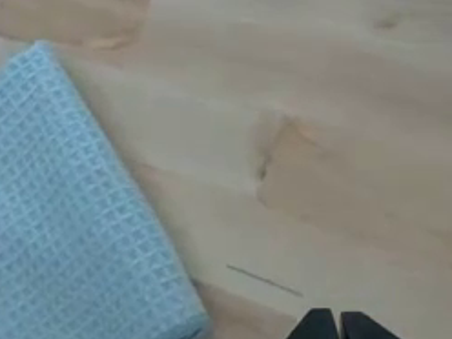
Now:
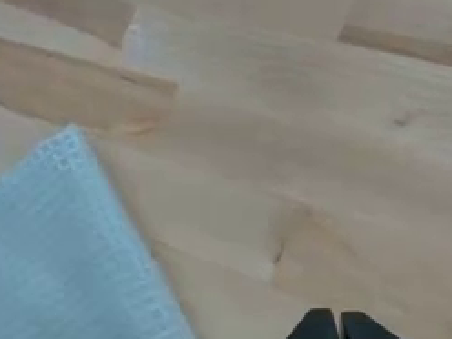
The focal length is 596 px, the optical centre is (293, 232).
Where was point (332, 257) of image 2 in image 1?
[318, 170]
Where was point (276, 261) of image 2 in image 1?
[259, 176]
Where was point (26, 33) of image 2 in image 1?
out of view
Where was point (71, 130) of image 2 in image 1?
[39, 46]
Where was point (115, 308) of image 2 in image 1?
[95, 230]
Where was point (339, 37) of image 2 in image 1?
out of view
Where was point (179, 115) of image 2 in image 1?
[153, 27]
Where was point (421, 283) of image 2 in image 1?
[411, 193]
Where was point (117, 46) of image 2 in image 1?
out of view
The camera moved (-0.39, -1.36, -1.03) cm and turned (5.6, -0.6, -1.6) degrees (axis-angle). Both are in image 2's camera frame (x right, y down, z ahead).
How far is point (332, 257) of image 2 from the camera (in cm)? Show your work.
In image 1: (318, 170)
Lens distortion: small
Without the rotation = (318, 170) rotated by (-5.6, 0.6, 1.6) degrees = (325, 229)
Shift in y = 229 − 257 = -28 px
Pixels from centre = 229 − 232 = -3 px
Depth = (focal length × move down − pixels from centre × move ahead) / shift = (596 × (-1.36) − (-3) × (-1.03)) / (-28) = (-810.56 − 3.09) / (-28) = -813.65 / (-28) = 29.1 cm
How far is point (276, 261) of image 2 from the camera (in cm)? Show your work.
In image 1: (259, 176)
Lens distortion: small
Without the rotation = (259, 176) rotated by (-5.6, 0.6, 1.6) degrees = (266, 234)
Shift in y = 234 − 261 = -27 px
Pixels from centre = 234 − 232 = 2 px
Depth = (focal length × move down − pixels from centre × move ahead) / shift = (596 × (-1.36) − 2 × (-1.03)) / (-27) = (-810.56 − (-2.06)) / (-27) = -808.5 / (-27) = 29.9 cm
